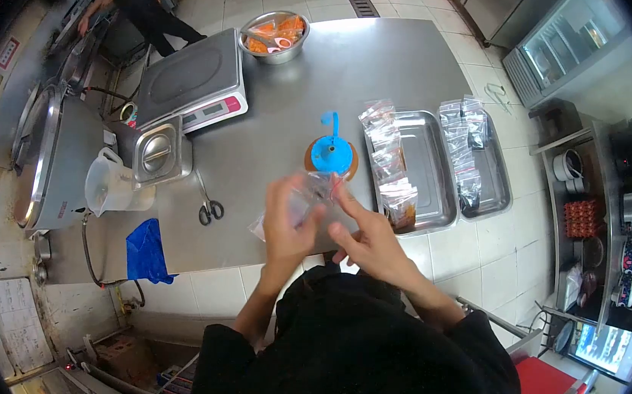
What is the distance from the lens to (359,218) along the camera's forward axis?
0.277 m

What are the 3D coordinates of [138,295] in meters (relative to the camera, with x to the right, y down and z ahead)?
(-1.365, 0.735, 1.287)

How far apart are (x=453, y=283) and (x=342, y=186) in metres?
1.445

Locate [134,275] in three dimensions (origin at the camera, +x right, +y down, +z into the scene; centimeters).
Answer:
(-62.2, 26.1, 59.0)

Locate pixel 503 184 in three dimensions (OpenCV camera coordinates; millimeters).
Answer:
(516, -41, 493)

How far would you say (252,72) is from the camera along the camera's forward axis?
609 millimetres

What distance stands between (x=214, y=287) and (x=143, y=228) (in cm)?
89.3

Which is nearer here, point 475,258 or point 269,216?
point 269,216

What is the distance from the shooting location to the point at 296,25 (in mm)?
520

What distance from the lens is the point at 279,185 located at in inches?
11.70

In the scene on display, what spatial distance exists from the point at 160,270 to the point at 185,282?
2.900 ft

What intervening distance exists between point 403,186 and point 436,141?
0.168 m

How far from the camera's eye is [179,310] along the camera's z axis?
134.1 centimetres

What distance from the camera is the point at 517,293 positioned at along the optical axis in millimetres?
1201

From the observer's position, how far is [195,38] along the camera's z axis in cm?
141.2

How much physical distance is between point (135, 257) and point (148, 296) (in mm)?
1100

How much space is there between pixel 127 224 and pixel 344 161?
83.1 centimetres

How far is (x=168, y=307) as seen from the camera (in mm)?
1336

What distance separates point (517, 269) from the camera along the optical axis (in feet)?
4.040
